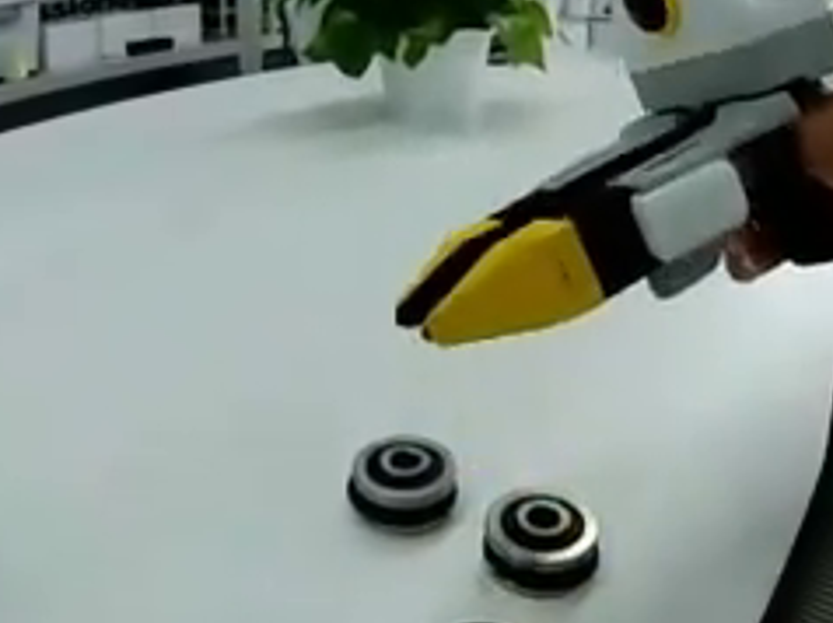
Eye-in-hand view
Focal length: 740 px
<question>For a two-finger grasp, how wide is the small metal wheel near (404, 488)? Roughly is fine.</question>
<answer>I'd estimate 4 cm.</answer>
